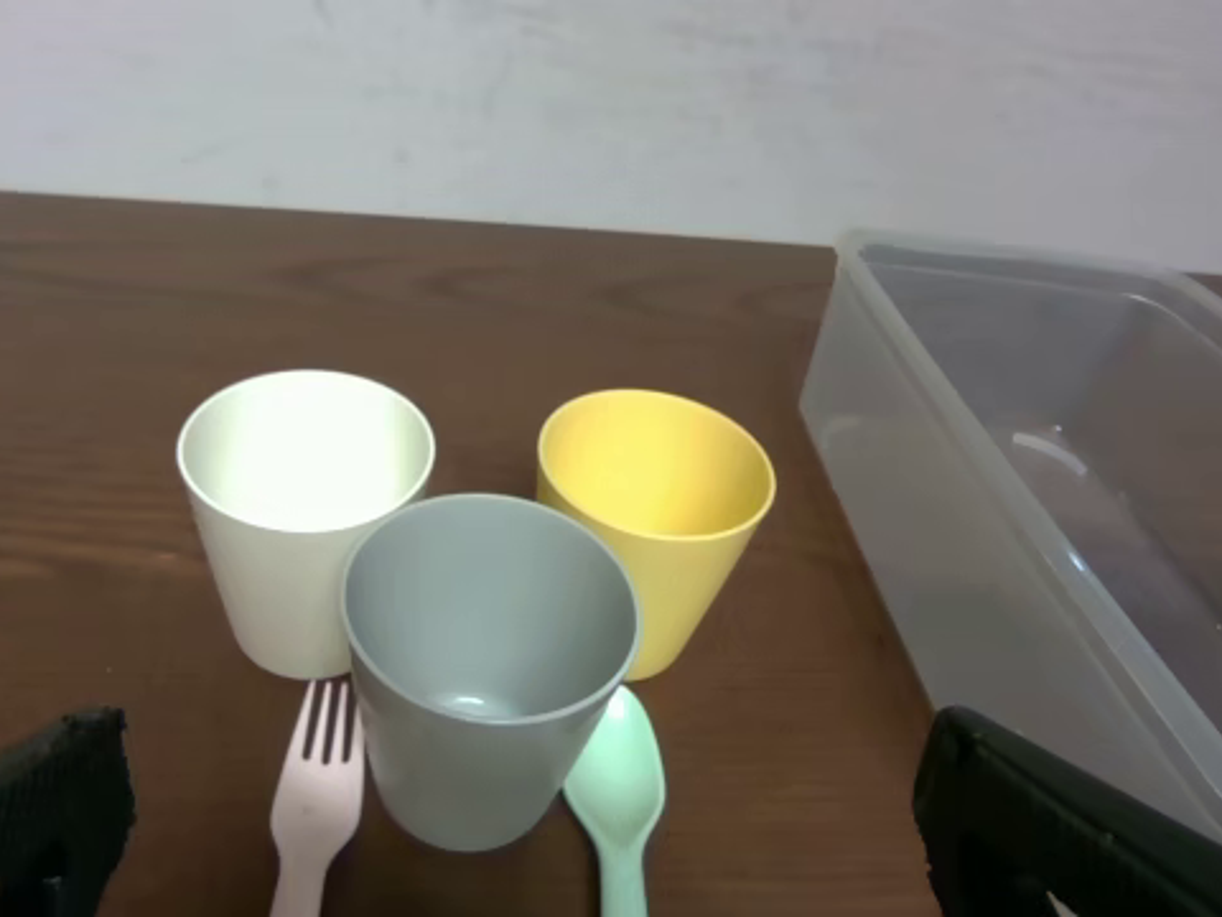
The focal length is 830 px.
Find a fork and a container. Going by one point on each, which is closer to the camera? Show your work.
Fork: pixel (311, 818), depth ≈ 24.2 cm
Container: pixel (1057, 411), depth ≈ 45.0 cm
Compare the depths: 24.2 < 45.0
Answer: fork
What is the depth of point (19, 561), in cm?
30.7
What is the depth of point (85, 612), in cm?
29.3
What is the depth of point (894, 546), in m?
0.336
